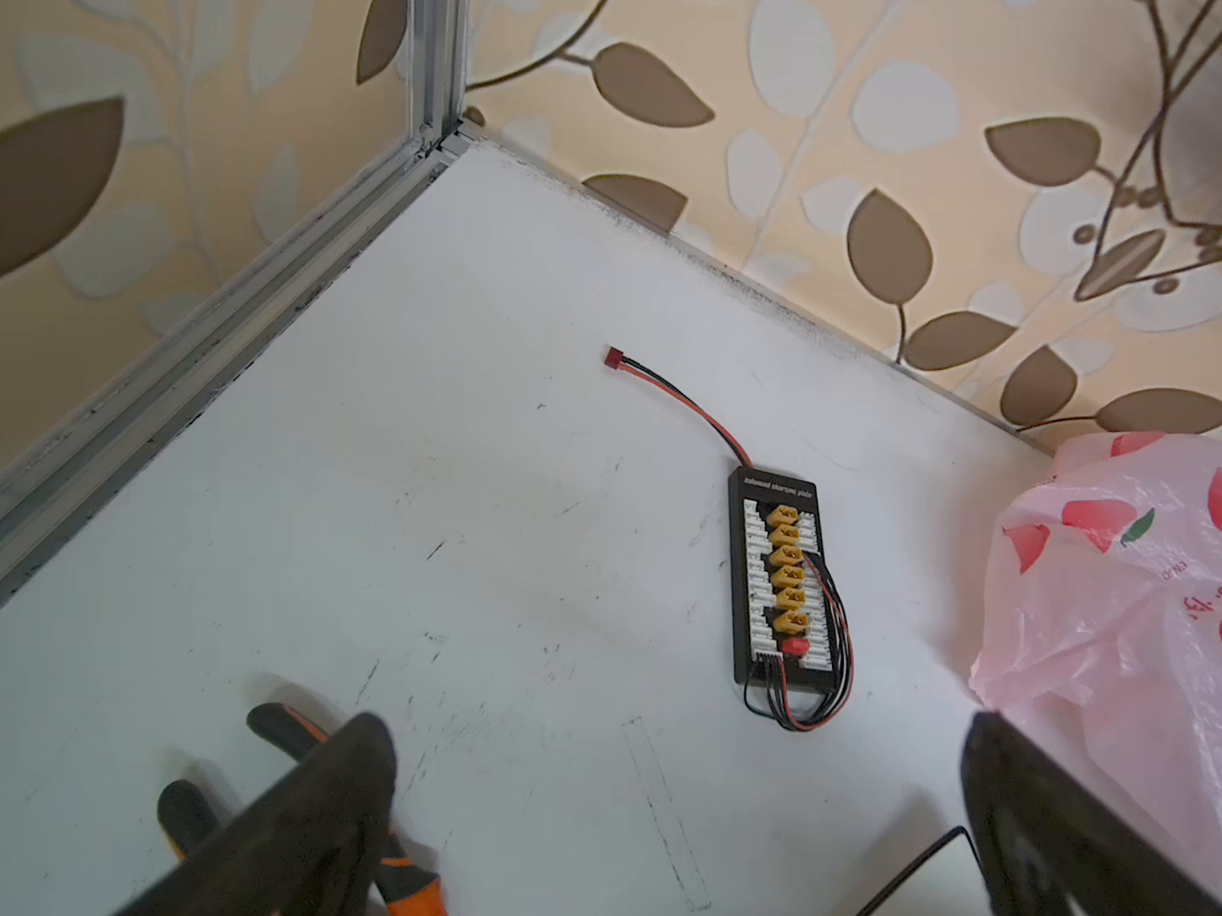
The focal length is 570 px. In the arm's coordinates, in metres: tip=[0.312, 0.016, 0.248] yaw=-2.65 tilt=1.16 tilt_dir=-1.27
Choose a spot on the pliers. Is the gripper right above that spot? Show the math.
Pliers: at (404, 888)
Going straight down, the gripper lands at: (477, 842)
Gap right in the picture ≈ -0.029 m
Gap up in the picture ≈ -0.015 m
Picture right, in the arm's axes = (cos(yaw), sin(yaw)) = (cos(-2.65), sin(-2.65)) = (-0.882, -0.472)
Picture up, in the arm's axes = (-sin(yaw), cos(yaw)) = (0.472, -0.882)
Move = gap right × picture right + gap up × picture up = -0.029 × (-0.882, -0.472) + (-0.015) × (0.472, -0.882) = (0.018, 0.027) m
Target = tip + move = (0.312, 0.016) + (0.018, 0.027) = (0.330, 0.043) m
Distance to move = √(0.018² + 0.027²) = 0.032 m
Lined up (within 0.02 m)? 0.032 ≥ 0.02, so no
